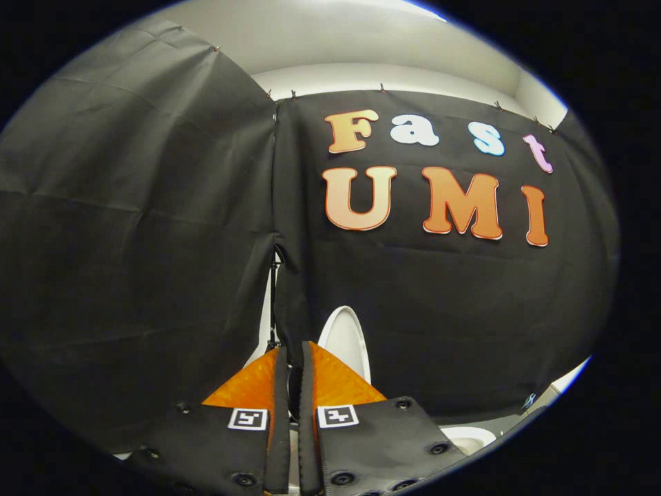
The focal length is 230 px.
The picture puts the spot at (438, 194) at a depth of 86.0 cm.
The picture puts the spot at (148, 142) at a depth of 40.7 cm.
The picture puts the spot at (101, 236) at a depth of 31.0 cm.
